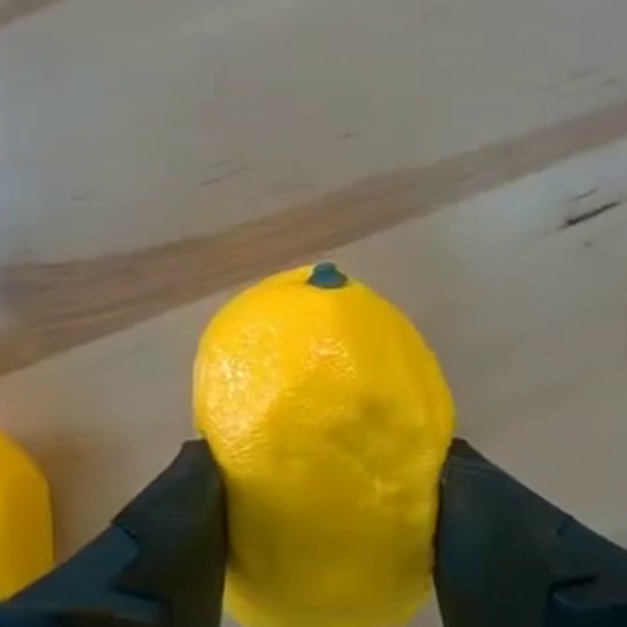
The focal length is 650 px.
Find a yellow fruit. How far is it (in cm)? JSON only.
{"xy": [325, 415], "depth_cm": 9.2}
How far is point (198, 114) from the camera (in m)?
0.12
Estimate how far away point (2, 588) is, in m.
0.11
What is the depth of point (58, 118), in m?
0.12
